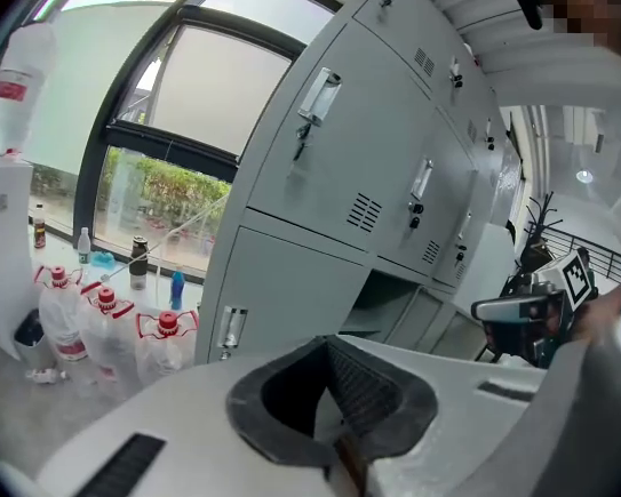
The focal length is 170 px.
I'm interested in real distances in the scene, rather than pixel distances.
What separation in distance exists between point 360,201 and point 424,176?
0.667ft

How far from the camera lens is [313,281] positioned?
0.338 m

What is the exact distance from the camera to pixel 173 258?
2.901 ft

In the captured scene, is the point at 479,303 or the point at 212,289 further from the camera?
the point at 212,289

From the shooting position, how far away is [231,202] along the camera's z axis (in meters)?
0.245

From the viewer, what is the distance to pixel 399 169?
325 millimetres

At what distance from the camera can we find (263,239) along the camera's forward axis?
0.916ft

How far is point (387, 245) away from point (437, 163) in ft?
0.861

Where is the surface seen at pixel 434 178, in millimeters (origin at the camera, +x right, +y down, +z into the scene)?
(317, -183, 368)

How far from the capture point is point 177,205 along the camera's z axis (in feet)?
2.658

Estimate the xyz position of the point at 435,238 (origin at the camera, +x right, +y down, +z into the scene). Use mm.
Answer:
(368, -32, 439)

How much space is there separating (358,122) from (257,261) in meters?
0.305

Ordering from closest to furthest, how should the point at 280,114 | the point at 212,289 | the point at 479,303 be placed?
the point at 479,303, the point at 280,114, the point at 212,289

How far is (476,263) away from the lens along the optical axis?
1.874 feet

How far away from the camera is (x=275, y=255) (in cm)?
29.4

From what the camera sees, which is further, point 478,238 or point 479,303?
point 478,238

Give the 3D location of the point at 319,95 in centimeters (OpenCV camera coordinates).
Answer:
(1.1, -25.3, 23.0)

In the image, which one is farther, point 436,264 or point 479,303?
point 436,264

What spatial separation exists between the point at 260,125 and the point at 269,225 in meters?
0.155

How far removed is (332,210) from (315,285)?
150 mm

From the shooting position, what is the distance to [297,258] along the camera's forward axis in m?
0.311

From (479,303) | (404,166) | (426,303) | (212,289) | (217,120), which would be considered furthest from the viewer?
(217,120)

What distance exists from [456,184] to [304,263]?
0.515 metres
